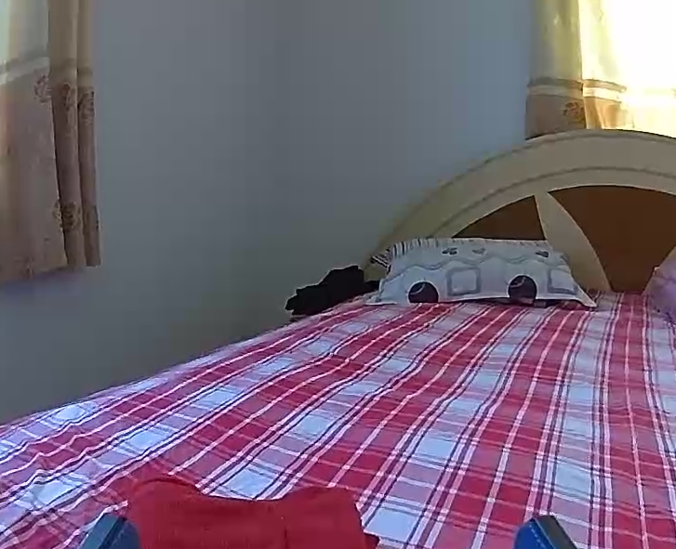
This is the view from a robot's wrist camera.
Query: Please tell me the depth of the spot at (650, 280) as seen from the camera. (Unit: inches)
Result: ~66.1 in
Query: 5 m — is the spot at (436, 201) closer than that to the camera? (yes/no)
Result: yes
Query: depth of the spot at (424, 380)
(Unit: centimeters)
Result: ~91.3 cm
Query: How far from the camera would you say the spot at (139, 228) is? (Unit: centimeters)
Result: ~183.3 cm
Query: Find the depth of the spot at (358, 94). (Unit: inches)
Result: ~87.4 in
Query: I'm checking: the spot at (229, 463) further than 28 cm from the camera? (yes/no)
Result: yes
